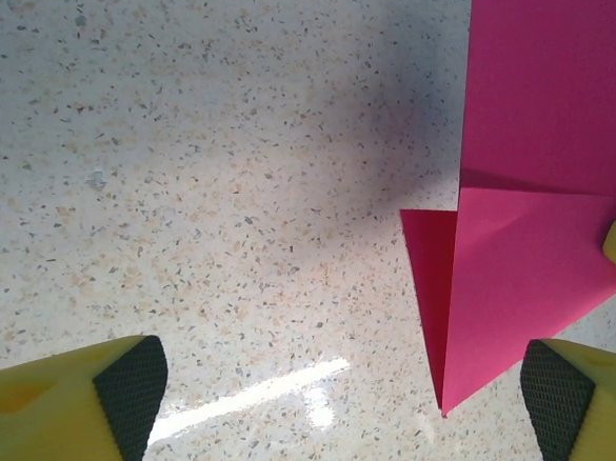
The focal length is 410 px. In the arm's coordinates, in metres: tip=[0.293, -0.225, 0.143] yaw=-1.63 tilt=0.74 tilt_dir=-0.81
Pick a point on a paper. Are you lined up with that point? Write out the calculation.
Paper: pixel (567, 153)
Where the gripper would land, going straight down: (205, 285)
Gap right in the image ≈ 0.107 m
Gap up in the image ≈ 0.058 m
Image right, in the arm's axes = (cos(yaw), sin(yaw)) = (cos(-1.63), sin(-1.63)) = (-0.059, -0.998)
Image up, in the arm's axes = (-sin(yaw), cos(yaw)) = (0.998, -0.059)
Move = gap right × image right + gap up × image up = 0.107 × (-0.059, -0.998) + 0.058 × (0.998, -0.059) = (0.052, -0.110) m
Goal = tip + move = (0.293, -0.225) + (0.052, -0.110) = (0.345, -0.335) m
Length of the move = √(0.052² + (-0.110)²) = 0.122 m
Lined up (within 0.02 m)? 0.122 ≥ 0.02, so no
